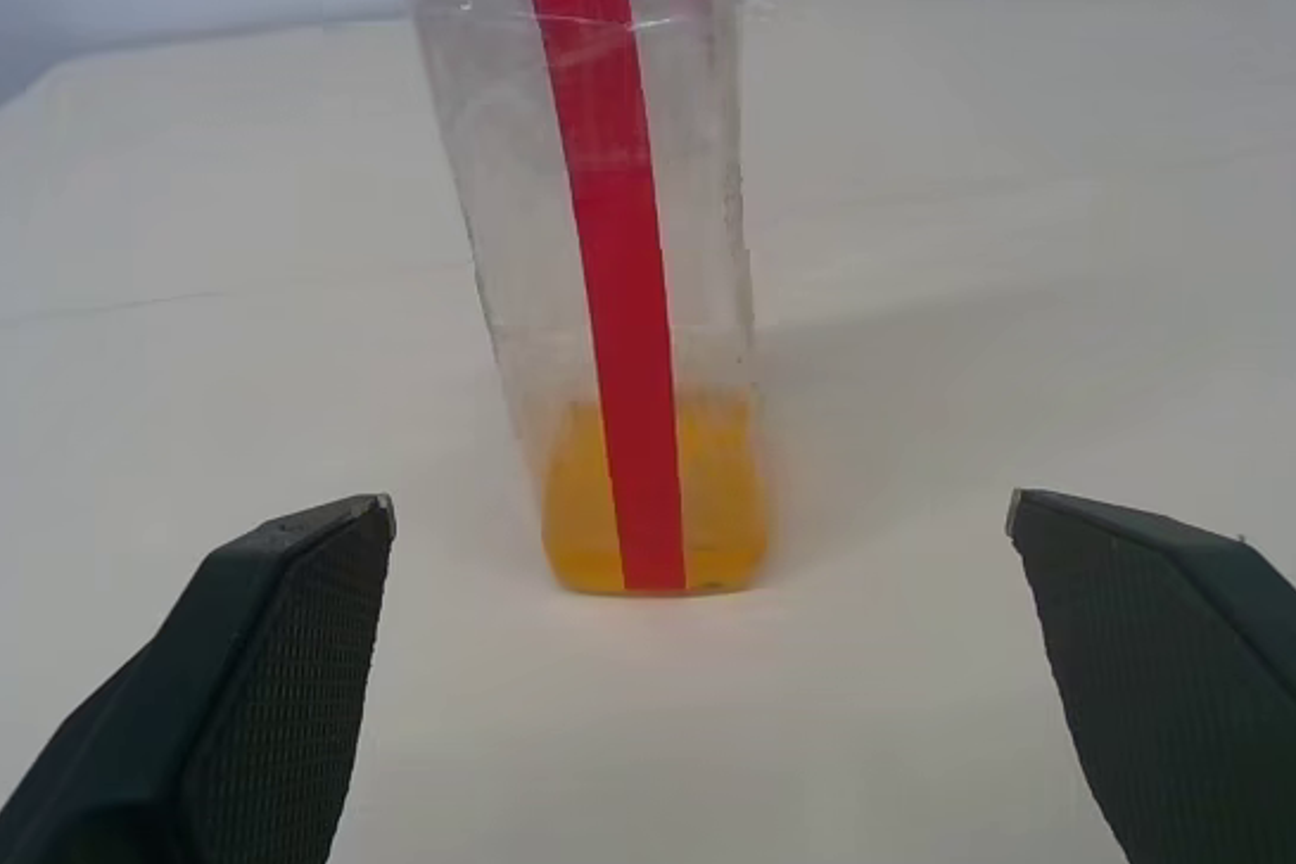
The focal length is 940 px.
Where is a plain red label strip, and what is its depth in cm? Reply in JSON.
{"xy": [608, 274], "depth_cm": 14.3}
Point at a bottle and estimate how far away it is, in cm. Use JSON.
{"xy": [608, 226], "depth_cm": 13.9}
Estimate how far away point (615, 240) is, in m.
0.140
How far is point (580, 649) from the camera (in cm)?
16.8
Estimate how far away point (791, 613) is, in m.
0.168
